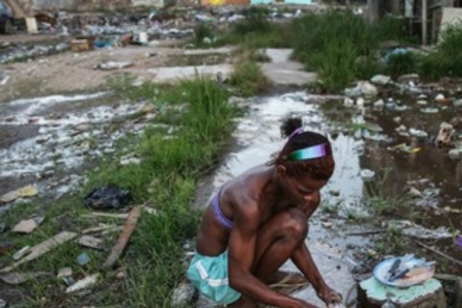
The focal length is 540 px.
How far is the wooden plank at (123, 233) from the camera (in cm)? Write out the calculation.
Opposite edges: (139, 205), (108, 269)
True span: about 43.0 cm
Span in the image = sqrt((139 - 108)^2 + (269 - 205)^2) = 71 px
Distance = focal length * true span / span in the image = 540 * 43.0 / 71 = 327.0 cm
